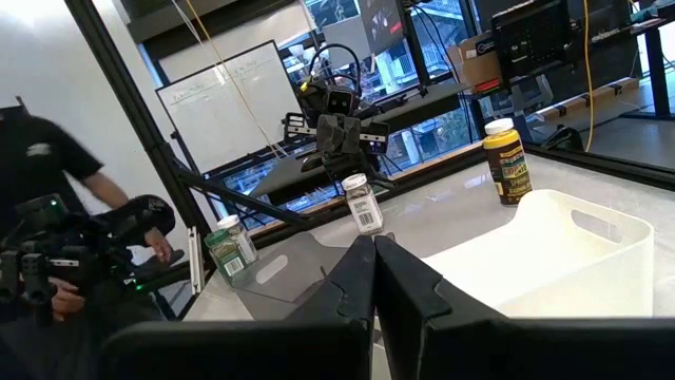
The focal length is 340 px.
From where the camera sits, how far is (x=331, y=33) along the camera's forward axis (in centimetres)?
311.3

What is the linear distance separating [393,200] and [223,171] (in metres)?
2.71

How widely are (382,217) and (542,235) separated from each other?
317mm

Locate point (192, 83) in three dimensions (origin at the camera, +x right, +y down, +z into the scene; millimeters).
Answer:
(-1335, -952, 3011)

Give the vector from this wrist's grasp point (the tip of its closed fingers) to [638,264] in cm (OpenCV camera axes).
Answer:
(19.6, 3.3, 12.8)

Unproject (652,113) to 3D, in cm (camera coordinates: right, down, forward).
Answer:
(265.4, -67.1, 291.3)

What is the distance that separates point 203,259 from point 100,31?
1.619ft

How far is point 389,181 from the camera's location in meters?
0.80

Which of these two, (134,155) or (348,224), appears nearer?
(348,224)

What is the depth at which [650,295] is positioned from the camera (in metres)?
0.25

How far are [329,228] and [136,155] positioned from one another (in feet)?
7.58

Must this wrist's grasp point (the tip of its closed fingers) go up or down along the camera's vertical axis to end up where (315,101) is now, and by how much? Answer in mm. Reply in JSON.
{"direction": "up", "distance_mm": 187}

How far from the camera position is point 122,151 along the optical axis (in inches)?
95.98

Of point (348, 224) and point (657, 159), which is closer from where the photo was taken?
point (348, 224)

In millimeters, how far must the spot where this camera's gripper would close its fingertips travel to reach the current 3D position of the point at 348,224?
616

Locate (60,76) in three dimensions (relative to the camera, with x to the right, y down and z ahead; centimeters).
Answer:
(-187.6, -76.2, 224.4)

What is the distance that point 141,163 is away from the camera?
2.50 meters

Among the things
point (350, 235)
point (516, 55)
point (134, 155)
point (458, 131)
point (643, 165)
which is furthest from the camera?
point (458, 131)

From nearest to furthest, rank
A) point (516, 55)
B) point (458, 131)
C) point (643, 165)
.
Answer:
1. point (643, 165)
2. point (516, 55)
3. point (458, 131)

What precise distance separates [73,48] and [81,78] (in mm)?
203

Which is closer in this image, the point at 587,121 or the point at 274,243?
the point at 274,243

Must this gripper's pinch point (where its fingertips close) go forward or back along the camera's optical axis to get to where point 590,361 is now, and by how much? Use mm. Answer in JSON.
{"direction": "back", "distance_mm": 74}

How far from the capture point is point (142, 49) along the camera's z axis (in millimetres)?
2949

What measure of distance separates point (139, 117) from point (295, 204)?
0.42 metres

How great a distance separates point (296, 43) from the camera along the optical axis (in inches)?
133.18

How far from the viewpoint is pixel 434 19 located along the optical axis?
10.515ft

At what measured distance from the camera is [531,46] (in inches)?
83.77
